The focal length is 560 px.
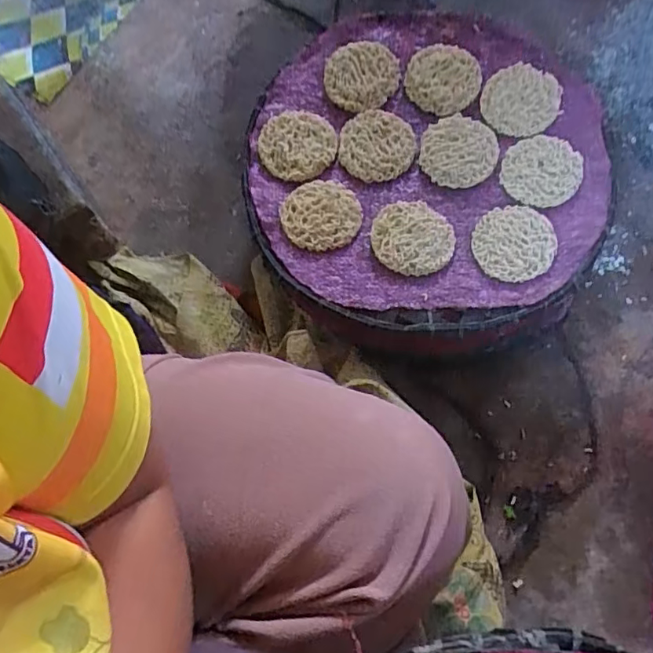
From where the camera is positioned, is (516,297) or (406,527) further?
(516,297)

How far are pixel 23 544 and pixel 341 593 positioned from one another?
202 millimetres

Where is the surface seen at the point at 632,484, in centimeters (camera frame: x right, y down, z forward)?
(28.8, 14.9, 52.4)

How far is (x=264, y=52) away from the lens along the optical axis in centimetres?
62.3

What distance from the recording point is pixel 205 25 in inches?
26.14

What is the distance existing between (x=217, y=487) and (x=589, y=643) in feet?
0.763

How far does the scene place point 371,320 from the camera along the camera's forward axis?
50.4 centimetres

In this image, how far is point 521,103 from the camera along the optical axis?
546mm

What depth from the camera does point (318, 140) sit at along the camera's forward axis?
0.557m

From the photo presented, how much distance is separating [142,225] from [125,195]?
0.130 feet

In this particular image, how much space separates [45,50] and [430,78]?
0.468m

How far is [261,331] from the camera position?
22.02 inches

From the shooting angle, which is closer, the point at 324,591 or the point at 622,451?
the point at 324,591

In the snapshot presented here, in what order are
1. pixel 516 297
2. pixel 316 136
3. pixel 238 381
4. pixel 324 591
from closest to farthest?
1. pixel 324 591
2. pixel 238 381
3. pixel 516 297
4. pixel 316 136

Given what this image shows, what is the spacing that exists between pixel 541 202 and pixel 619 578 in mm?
354

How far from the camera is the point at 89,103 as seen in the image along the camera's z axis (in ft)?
2.171

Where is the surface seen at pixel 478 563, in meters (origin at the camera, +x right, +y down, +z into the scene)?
(0.124, 0.193, 0.452)

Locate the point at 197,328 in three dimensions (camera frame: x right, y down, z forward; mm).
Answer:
(-130, 2, 557)

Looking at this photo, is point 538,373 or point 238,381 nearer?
point 238,381

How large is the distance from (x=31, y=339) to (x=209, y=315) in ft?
1.117

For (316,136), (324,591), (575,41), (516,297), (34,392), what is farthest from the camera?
(575,41)

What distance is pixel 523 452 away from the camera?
53.6cm

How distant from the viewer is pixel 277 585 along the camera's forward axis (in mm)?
346
